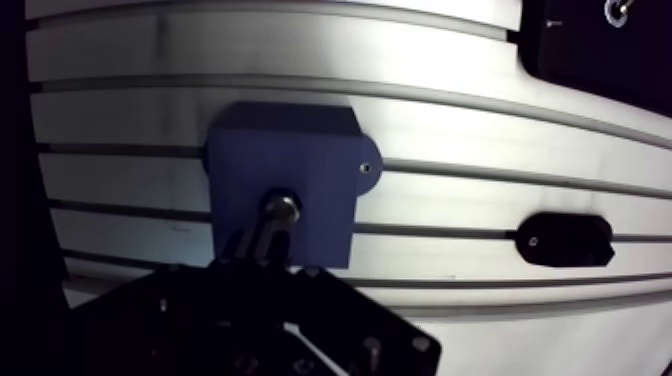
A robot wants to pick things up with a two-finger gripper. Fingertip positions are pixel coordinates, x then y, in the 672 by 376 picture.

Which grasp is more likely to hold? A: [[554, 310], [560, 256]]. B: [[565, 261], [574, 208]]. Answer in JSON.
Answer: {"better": "B", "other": "finger_hits_object"}

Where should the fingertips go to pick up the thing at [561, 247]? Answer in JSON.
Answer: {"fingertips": [[544, 274], [585, 194]]}

